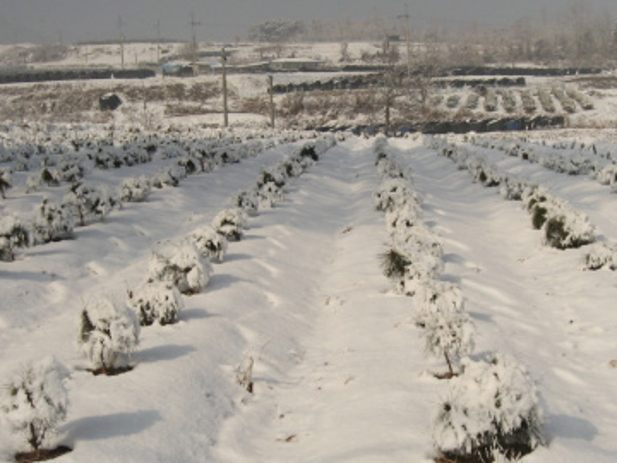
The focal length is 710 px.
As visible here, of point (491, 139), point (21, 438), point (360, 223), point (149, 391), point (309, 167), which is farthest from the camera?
point (491, 139)

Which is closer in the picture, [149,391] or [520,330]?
[149,391]

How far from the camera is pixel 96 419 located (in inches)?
236

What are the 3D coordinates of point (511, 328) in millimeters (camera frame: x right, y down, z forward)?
(2452, 1167, 8347)

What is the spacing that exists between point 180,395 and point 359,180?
1813 centimetres

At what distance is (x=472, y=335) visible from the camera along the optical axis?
658cm

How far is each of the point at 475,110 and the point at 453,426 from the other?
6597cm

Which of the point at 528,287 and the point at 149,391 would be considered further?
the point at 528,287

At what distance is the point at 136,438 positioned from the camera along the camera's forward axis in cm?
567

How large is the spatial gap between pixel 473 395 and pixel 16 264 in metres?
7.94

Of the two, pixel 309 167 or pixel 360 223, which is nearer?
pixel 360 223

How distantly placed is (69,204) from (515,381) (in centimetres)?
1000

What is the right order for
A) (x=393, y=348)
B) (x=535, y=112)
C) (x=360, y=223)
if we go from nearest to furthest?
(x=393, y=348), (x=360, y=223), (x=535, y=112)

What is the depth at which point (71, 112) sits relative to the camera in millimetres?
72725

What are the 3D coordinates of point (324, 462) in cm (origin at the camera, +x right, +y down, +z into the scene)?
(13, 180, 545)

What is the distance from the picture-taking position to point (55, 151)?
24.8 metres

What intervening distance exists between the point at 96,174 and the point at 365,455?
55.0 feet

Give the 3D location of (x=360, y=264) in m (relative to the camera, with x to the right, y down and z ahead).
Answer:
(0.87, 0.56, 11.68)

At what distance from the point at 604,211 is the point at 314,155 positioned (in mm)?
15027

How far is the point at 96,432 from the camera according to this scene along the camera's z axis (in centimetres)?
574

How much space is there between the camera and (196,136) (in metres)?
40.0

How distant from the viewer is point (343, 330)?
8712 millimetres

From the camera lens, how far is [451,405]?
17.4 ft
